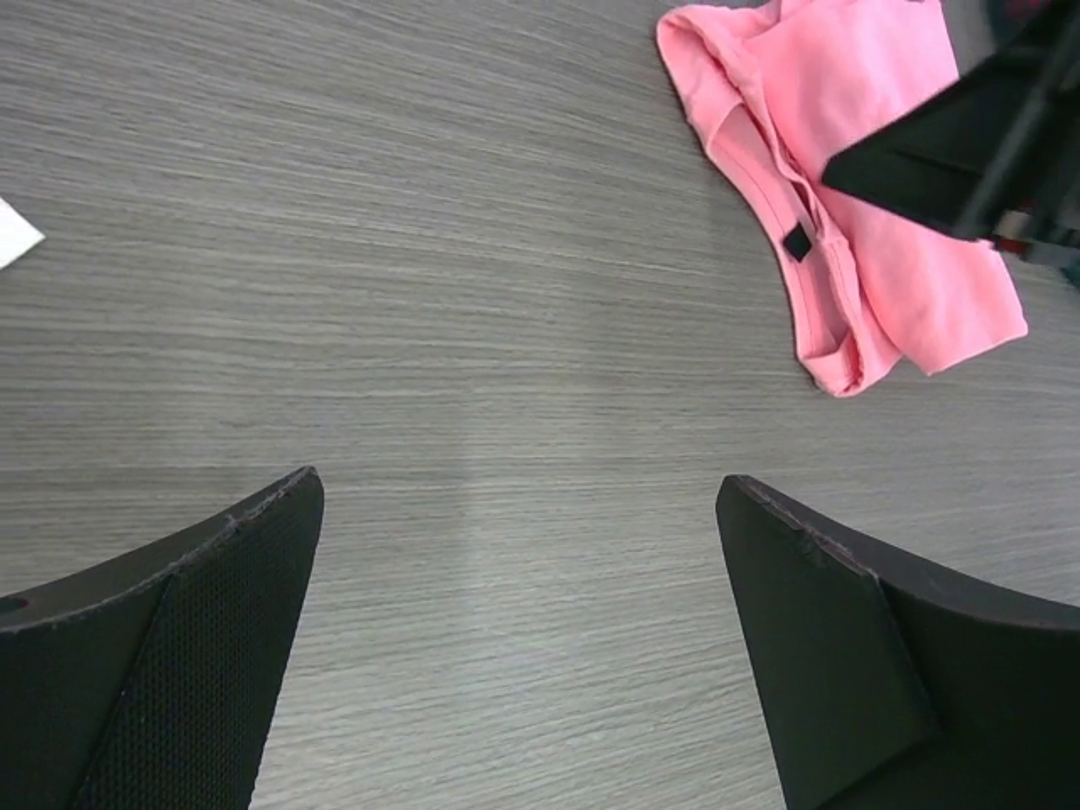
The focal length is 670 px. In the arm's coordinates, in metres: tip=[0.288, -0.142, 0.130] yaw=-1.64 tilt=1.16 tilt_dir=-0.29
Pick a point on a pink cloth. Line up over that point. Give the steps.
Pink cloth: at (785, 80)
Going straight down, the gripper lands at: (386, 519)
Gap right in the picture ≈ 0.202 m
Gap up in the picture ≈ 0.248 m
Picture right, in the arm's axes = (cos(yaw), sin(yaw)) = (cos(-1.64), sin(-1.64)) = (-0.069, -0.998)
Picture up, in the arm's axes = (-sin(yaw), cos(yaw)) = (0.998, -0.069)
Move = gap right × picture right + gap up × picture up = 0.202 × (-0.069, -0.998) + 0.248 × (0.998, -0.069) = (0.234, -0.219) m
Target = tip + move = (0.288, -0.142) + (0.234, -0.219) = (0.522, -0.361) m
Distance to move = √(0.234² + (-0.219)²) = 0.320 m
Lined up to begin with (within 0.02 m)? 0.320 ≥ 0.02, so no
